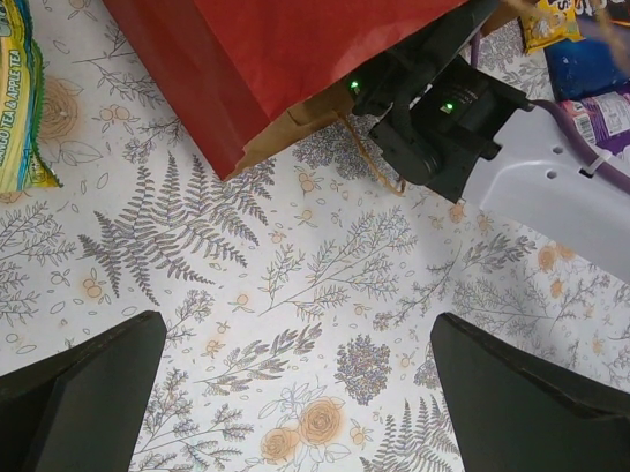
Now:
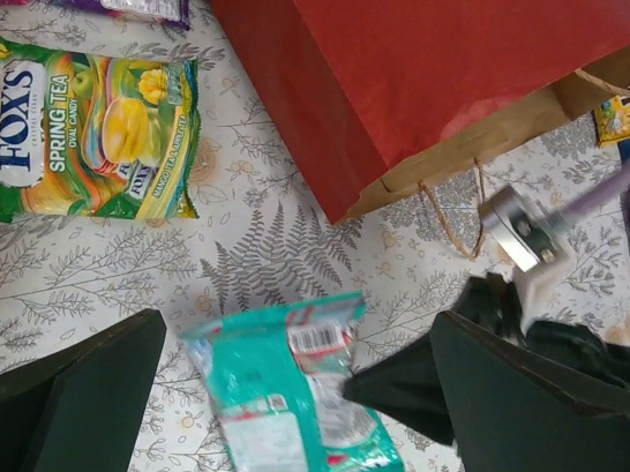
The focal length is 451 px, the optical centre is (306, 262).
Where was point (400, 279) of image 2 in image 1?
[325, 227]
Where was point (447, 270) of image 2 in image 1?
[375, 210]
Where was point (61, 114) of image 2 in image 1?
out of view
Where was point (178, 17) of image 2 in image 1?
out of view
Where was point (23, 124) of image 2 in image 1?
out of view
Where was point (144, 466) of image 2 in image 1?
out of view
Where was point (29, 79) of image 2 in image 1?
out of view
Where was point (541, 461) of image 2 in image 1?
on the gripper
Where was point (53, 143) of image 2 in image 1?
out of view
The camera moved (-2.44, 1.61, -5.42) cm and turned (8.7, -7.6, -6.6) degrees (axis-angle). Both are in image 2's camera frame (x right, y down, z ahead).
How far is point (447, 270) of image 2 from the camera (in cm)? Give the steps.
Match in image 1: (375, 210)
Lens distortion: small
Without the rotation = (375, 210) rotated by (-8.7, 7.6, 6.6) degrees = (439, 290)
Shift in y = 290 - 270 = 20 px
Pixels from centre = 290 - 262 = 28 px
Depth = (focal length * move down - pixels from centre * move ahead) / shift = (451 * 1.61 - 28 * (-5.42)) / 20 = (726.11 - (-151.76)) / 20 = 877.87 / 20 = 43.9 cm
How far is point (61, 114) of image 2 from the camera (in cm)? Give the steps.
Match in image 1: out of view, so can't triangulate
Depth by eye ≈ 32.2 cm
